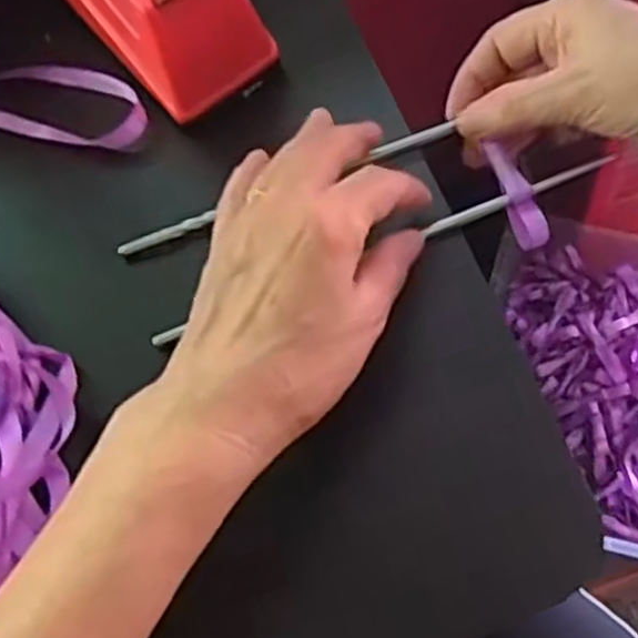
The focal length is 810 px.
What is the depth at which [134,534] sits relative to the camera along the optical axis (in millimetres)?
260

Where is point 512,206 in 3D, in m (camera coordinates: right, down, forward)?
(0.091, -0.051, 0.377)

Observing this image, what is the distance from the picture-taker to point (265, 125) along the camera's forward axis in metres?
0.445

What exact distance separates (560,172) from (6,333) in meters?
0.557

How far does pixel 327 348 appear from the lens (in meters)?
0.296

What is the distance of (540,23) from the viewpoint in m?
0.376

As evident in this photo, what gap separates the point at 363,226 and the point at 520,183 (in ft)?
0.338

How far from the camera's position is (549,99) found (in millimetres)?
354

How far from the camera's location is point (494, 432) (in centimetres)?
36.5

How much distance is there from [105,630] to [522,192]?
0.255 m

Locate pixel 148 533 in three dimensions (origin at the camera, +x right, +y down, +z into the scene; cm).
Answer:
(-5.4, 6.9, 26.2)

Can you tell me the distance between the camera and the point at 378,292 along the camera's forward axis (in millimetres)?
326

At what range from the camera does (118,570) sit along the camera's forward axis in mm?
263

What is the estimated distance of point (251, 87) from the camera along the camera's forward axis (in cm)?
43.4

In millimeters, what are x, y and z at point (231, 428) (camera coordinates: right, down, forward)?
(-28, 38, 277)
